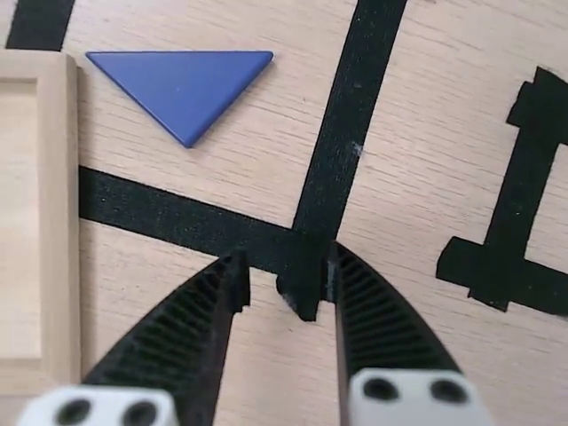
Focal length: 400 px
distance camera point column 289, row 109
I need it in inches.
6.2 inches
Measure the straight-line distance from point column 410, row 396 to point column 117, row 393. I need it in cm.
5.4 centimetres
